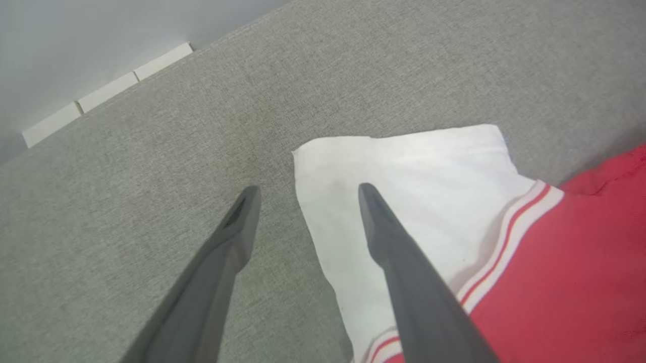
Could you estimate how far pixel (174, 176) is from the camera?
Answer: About 0.14m.
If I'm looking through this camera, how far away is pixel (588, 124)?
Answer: That's 0.16m.
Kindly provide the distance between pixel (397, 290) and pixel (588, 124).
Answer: I get 0.20m.
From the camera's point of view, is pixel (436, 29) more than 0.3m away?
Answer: no
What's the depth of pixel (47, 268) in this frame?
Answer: Depth: 0.13m.
